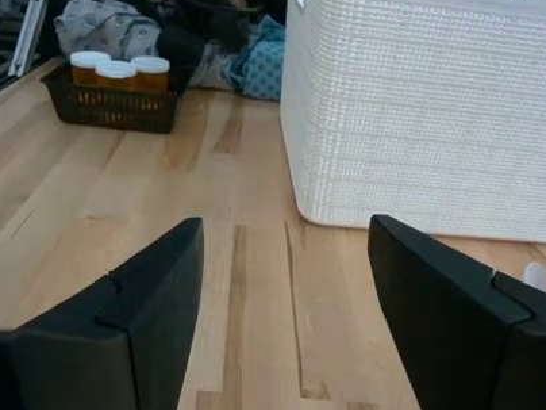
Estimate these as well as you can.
What's the distance between the gripper's fingertips and the white basket near <487, 96> in centimeters?
About 27.5 centimeters.
What's the distance between the gripper's fingertips and the small black basket near <89, 106> in centimeters?
About 43.1 centimeters.
